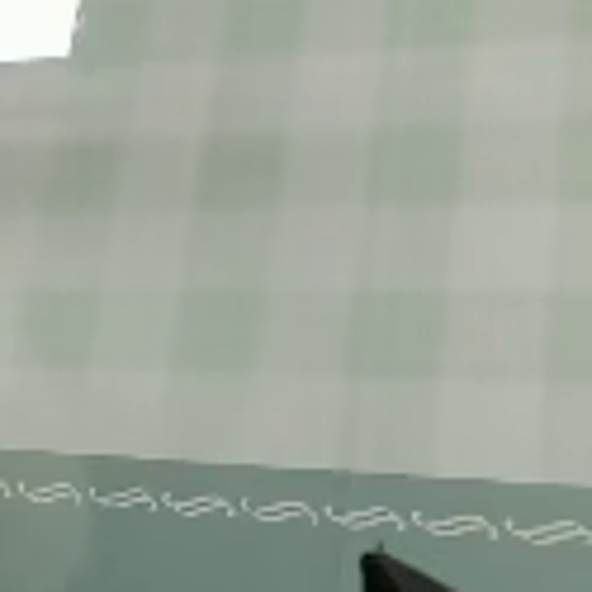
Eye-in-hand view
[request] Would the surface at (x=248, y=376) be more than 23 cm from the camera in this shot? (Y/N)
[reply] Y.
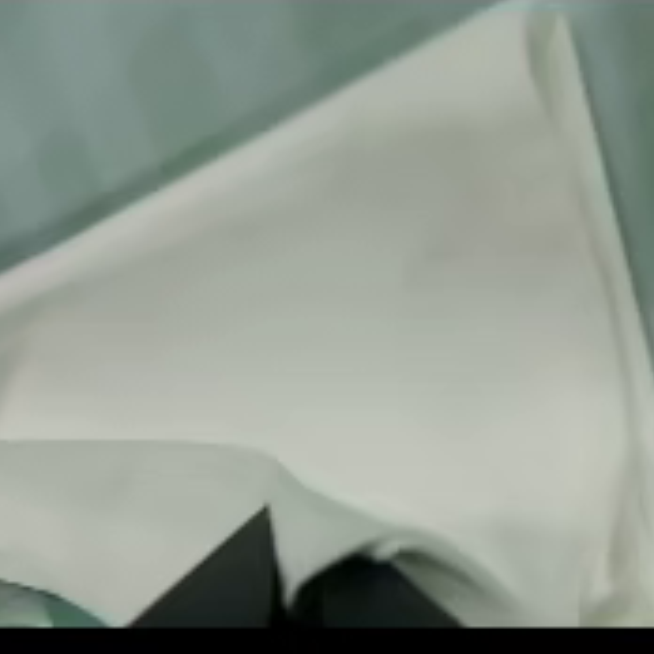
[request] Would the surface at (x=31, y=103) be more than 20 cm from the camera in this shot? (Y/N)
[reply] Y.
